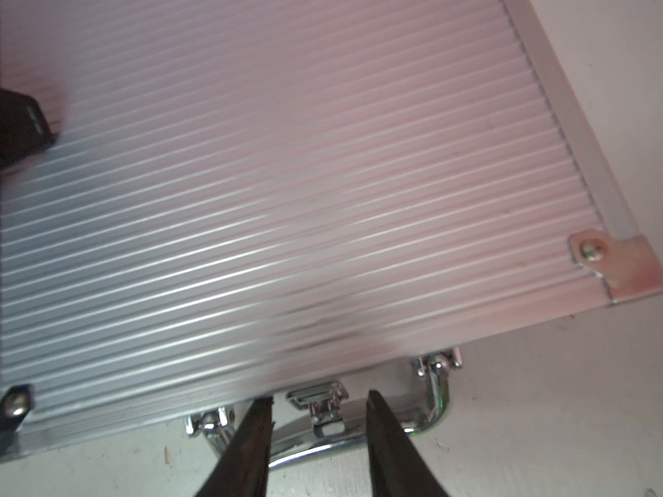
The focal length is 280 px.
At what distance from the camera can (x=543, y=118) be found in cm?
10.2

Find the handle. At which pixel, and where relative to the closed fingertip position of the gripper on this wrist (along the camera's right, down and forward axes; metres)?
[434,404], offset (0.051, 0.017, 0.037)

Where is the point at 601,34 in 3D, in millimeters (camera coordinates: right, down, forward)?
(154, -113, 166)

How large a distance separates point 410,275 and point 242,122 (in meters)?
0.08

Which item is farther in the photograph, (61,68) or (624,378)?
(624,378)

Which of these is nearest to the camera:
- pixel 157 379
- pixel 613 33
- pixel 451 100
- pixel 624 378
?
pixel 157 379

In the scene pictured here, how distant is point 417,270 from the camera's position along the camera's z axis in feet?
0.29

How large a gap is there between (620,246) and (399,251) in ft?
0.22

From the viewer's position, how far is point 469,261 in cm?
9.0

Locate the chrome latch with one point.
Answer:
(318,402)

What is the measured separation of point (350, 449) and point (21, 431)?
0.12 metres

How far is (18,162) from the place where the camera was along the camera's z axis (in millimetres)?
97

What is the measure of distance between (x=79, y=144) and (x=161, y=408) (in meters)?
0.09

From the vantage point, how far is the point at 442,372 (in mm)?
127

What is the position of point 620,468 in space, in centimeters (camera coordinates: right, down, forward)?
(12.5, 8.9, 12.6)

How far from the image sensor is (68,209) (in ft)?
0.31

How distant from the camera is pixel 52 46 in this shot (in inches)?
4.33

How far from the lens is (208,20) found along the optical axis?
111mm
